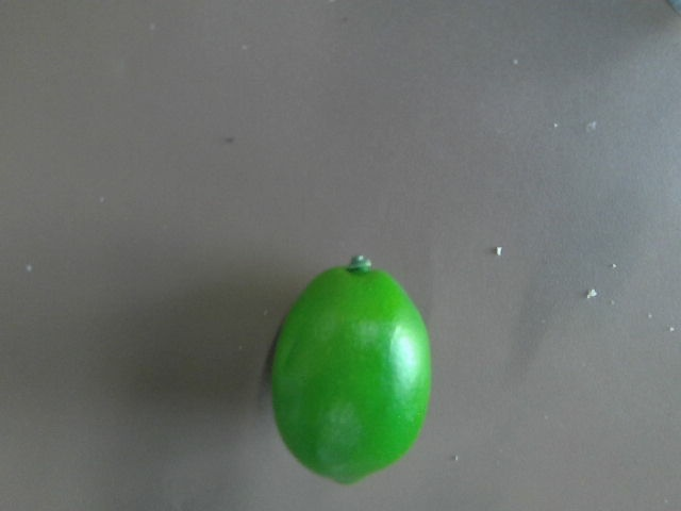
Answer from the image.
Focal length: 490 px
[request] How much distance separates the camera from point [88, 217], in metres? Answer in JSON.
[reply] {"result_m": 0.179}
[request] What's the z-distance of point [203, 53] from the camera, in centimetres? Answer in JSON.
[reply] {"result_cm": 16.7}
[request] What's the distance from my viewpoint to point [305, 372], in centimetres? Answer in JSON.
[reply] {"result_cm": 14.7}
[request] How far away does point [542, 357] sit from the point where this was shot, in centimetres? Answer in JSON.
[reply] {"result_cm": 19.3}
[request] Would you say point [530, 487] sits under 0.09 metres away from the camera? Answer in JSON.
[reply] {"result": false}
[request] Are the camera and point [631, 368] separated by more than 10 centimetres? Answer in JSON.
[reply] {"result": true}
